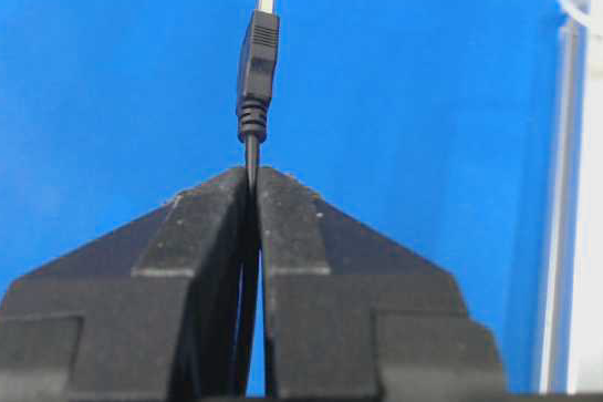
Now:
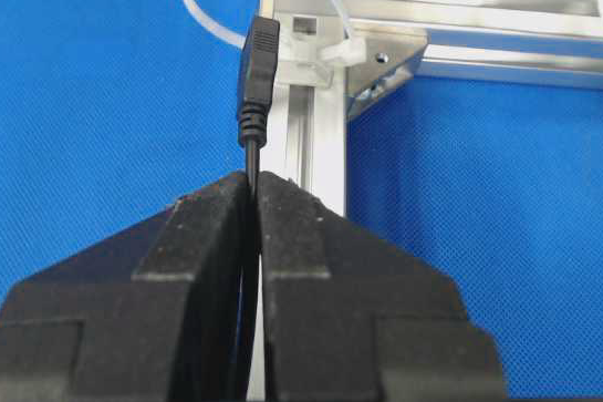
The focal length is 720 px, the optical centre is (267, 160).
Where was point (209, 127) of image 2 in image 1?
[518, 90]
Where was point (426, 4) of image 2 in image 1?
out of view
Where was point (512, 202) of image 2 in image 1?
out of view
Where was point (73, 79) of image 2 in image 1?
[399, 29]
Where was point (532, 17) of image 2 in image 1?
out of view
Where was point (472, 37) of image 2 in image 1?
out of view
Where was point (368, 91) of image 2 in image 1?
out of view
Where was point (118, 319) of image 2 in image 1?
on the gripper
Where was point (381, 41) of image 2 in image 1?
out of view
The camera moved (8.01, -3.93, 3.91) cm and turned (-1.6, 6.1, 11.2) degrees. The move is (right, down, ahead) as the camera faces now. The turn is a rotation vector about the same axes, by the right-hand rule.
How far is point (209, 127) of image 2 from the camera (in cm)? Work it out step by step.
Match in image 1: (518, 90)
Lens distortion: small
With the camera's turn undone = (518, 90) rotated by (1.6, -6.1, -11.2) degrees = (416, 33)
Parallax in x = 416 - 209 = 207 px
Pixels from centre = 416 - 267 = 149 px
Depth = (focal length × move right - pixels from centre × move ahead) / parallax = (720 × 8.01 - 149 × 3.91) / 207 = (5767.2 - 582.59) / 207 = 5184.61 / 207 = 25.0 cm
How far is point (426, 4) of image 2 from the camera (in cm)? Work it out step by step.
Match in image 1: out of view, so can't triangulate
Depth by eye ≈ 24.3 cm
